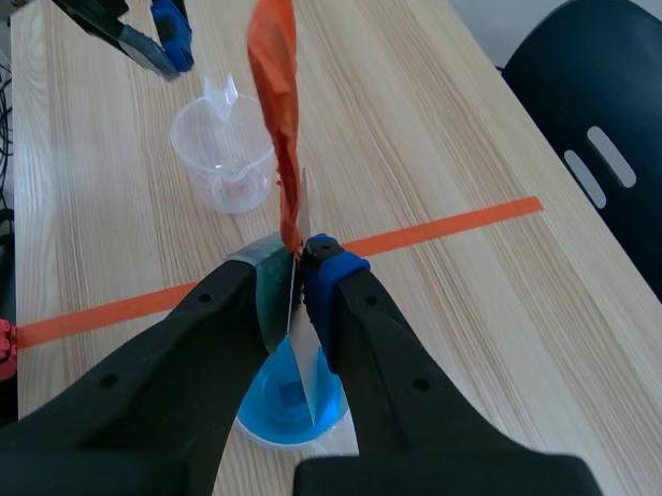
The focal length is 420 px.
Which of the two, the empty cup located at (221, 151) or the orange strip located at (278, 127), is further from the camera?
The empty cup sits farther back.

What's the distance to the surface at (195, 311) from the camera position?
Somewhere near 3.2 inches.

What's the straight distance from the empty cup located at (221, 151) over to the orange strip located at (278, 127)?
Roughly 16.2 inches.

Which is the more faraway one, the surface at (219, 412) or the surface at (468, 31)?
It's the surface at (468, 31).

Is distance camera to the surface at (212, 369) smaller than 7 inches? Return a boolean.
true

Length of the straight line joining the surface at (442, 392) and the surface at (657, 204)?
25.0 inches or so.

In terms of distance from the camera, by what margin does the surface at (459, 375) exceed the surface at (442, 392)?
12.3 inches more distance.

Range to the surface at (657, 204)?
Somewhere near 21.2 inches.

